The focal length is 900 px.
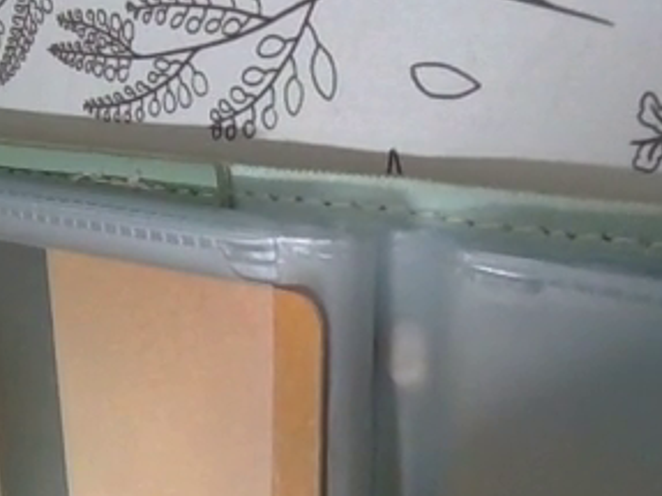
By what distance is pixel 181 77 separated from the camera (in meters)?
0.10

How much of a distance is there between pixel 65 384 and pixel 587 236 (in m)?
0.06

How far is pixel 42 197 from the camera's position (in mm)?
102

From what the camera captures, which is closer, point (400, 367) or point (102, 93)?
point (400, 367)

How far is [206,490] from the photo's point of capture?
0.10 metres

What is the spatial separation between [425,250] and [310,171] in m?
0.02

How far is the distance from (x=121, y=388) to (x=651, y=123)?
2.40 inches

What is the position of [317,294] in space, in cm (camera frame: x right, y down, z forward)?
(-0.1, 0.4, 8.4)

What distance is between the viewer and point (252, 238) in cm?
8.7

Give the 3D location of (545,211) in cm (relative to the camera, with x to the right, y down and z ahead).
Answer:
(1.8, -0.3, 7.8)

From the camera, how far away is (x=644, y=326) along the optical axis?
0.07 m

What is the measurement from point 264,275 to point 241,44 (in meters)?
0.02

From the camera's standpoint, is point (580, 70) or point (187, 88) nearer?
point (580, 70)

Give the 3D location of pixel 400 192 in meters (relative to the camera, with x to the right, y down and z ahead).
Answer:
(0.006, -0.005, 0.085)

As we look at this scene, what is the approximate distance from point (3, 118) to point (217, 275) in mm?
42

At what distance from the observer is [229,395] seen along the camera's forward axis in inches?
3.59

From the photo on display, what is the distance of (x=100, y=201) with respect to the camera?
0.10 m

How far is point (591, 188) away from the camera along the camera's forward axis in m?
0.08

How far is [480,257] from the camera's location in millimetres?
78
